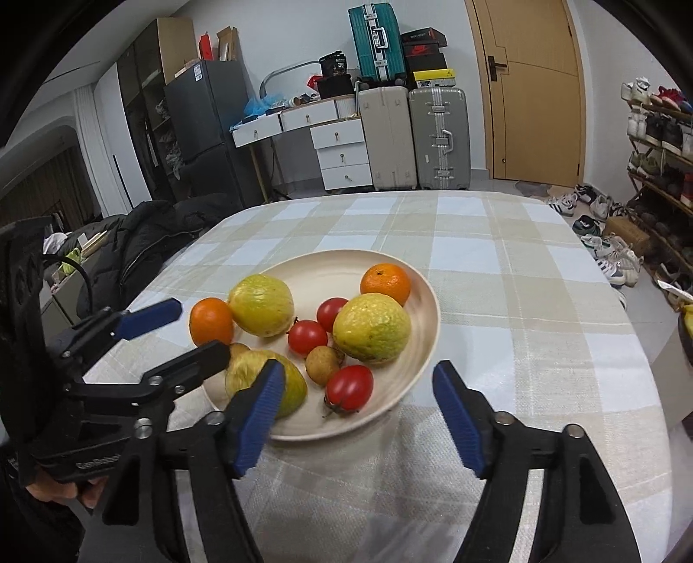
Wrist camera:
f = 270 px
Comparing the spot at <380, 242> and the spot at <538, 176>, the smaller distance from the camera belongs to the spot at <380, 242>.
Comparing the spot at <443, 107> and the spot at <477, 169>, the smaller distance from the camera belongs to the spot at <443, 107>.
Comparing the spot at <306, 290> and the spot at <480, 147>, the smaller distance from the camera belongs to the spot at <306, 290>.
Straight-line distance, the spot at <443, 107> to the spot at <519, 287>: 1.70 m.
